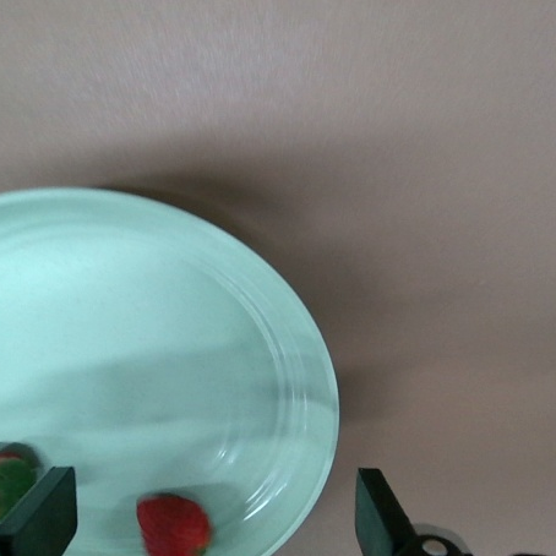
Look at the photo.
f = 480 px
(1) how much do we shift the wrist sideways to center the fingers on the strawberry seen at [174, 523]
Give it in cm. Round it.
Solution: left by 2 centimeters
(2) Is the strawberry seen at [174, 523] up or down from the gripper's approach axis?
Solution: down
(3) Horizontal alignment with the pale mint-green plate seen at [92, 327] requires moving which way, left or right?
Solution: left
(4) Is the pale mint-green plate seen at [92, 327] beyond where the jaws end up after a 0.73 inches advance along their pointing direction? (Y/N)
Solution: Y
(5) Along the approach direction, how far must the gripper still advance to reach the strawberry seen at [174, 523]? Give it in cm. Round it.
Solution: ~5 centimeters
